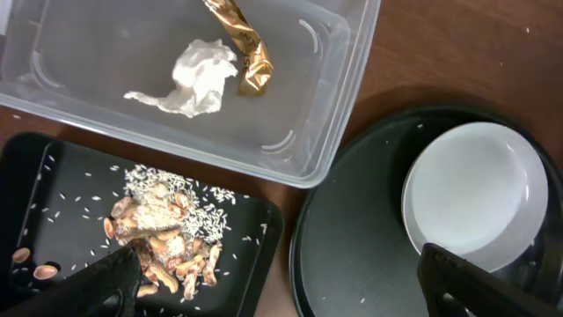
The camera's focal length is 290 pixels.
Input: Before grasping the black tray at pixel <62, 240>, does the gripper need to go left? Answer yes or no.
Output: Yes.
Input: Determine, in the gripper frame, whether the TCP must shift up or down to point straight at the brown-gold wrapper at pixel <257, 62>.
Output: Move the gripper up.
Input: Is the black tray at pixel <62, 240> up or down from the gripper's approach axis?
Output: Move down.
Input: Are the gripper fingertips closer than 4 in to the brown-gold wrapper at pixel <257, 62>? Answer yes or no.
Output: No.
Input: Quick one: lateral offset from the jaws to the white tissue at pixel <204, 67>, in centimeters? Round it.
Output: 7 cm to the left or so.
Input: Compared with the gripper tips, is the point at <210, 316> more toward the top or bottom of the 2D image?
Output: The point at <210, 316> is nearer the bottom of the 2D image than the gripper tips.
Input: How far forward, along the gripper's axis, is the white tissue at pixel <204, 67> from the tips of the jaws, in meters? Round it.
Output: 0.20 m or so.
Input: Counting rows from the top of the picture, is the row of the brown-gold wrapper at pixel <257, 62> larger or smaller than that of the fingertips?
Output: The row number is smaller for the brown-gold wrapper at pixel <257, 62>.
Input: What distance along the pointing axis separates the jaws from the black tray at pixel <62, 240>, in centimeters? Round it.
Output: Estimated 17 cm.
